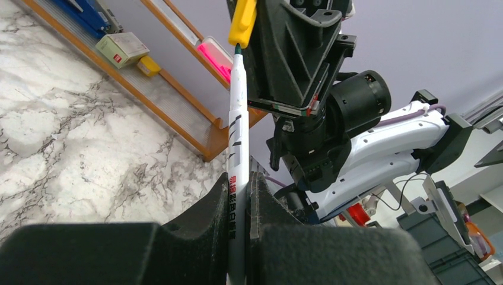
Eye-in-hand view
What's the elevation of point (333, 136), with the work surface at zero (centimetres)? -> 26 cm
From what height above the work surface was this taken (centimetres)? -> 27 cm
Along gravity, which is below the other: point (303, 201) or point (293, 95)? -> Point (303, 201)
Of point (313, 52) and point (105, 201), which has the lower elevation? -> Point (105, 201)
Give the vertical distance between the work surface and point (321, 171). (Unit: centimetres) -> 22 cm
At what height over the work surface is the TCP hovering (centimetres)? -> 21 cm
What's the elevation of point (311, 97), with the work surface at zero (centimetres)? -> 27 cm
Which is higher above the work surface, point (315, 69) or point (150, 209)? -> Point (315, 69)
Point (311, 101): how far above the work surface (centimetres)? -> 26 cm
